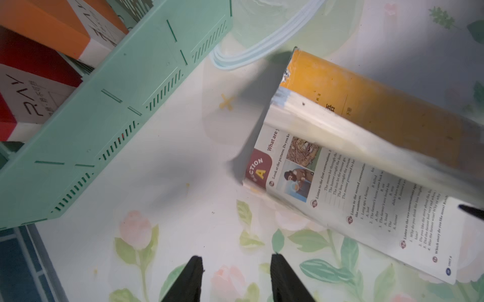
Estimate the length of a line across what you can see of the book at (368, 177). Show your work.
True size ≈ 16.8 cm
Edges: (344, 234), (405, 94)
Size in the image = sqrt((405 - 344)^2 + (234 - 94)^2) = 153 px
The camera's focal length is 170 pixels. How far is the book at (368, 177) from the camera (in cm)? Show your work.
Distance from the camera = focal length * true size / size in the image = 170 * 16.8 / 153 = 18.7 cm
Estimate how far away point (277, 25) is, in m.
0.23
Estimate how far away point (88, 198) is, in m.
0.22
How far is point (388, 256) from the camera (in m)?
0.21
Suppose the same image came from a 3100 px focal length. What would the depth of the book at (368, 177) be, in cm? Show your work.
Distance from the camera = focal length * true size / size in the image = 3100 * 16.8 / 153 = 340.4 cm
